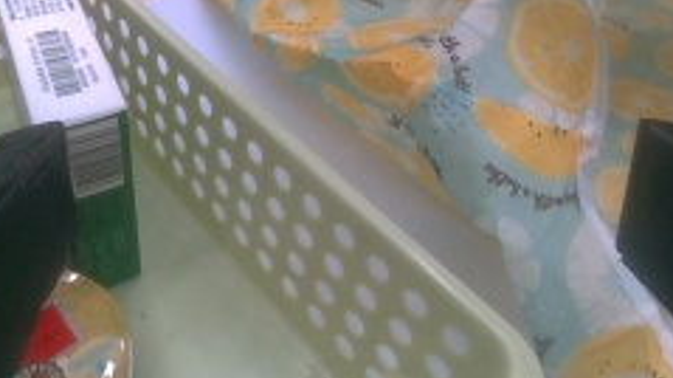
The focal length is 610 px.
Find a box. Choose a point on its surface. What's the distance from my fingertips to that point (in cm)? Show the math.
Where the fingertips would meet: pixel (339, 148), depth ≈ 11.4 cm
Box: pixel (66, 80), depth ≈ 19.6 cm
Ahead = object depth − fingertip depth = 19.6 − 11.4 = 8.2 cm
Right of the fingertips ≈ -8.1 cm
Down from the fingertips ≈ -1.6 cm
Distance = √(ahead² + right² + down²) = √(8.2² + (-8.1)² + (-1.6)²) = 11.6 cm
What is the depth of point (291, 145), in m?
0.205
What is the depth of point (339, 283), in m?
0.206
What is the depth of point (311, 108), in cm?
33.8
